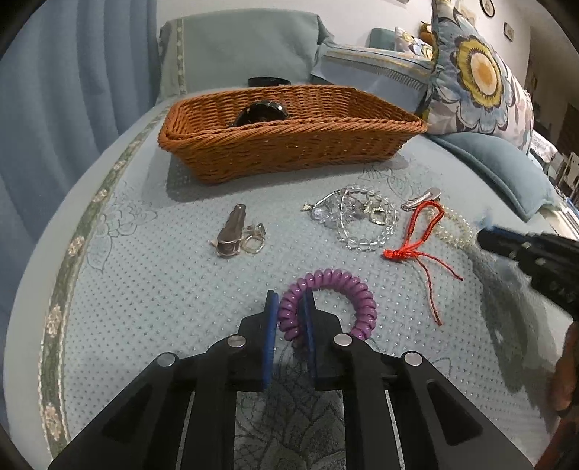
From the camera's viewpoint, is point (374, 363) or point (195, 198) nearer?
point (374, 363)

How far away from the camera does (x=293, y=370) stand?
0.100 metres

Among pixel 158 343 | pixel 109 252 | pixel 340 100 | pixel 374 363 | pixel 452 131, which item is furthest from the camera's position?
pixel 452 131

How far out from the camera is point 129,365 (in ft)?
0.299

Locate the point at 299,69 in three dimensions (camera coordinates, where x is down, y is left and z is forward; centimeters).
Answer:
(-81.0, -4.9, 90.6)

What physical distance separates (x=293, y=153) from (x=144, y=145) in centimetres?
28.4

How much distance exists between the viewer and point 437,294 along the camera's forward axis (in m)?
0.130

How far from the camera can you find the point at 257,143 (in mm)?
174

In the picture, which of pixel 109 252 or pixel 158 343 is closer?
pixel 158 343

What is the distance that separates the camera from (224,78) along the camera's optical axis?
851 mm

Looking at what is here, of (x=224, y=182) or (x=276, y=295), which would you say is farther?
(x=224, y=182)

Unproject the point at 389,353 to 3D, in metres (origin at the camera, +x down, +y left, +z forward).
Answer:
(0.065, -0.055, 0.105)

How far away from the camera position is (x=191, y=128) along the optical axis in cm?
26.5

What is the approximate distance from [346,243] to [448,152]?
40.9cm

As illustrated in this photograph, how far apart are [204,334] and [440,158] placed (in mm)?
424

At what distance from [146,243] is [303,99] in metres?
0.299

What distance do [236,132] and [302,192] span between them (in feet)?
0.261

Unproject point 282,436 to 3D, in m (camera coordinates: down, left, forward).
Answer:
(0.094, 0.004, 0.076)

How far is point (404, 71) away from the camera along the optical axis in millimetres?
459

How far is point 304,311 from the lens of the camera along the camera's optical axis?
10.2 cm

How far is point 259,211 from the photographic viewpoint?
0.183 meters

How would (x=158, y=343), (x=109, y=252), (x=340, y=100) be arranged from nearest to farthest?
(x=158, y=343) → (x=109, y=252) → (x=340, y=100)

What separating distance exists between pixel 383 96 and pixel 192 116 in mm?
546
